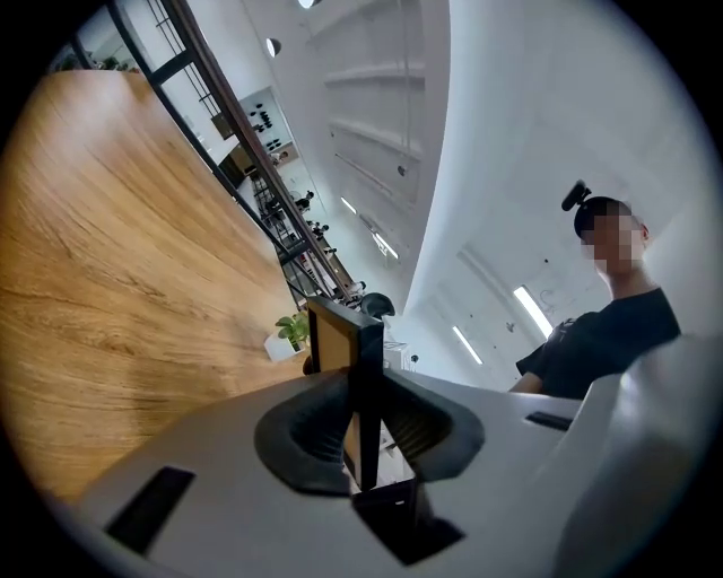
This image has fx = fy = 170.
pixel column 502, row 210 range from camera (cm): 201
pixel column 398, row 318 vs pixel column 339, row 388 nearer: pixel column 339, row 388
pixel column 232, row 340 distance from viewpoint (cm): 27
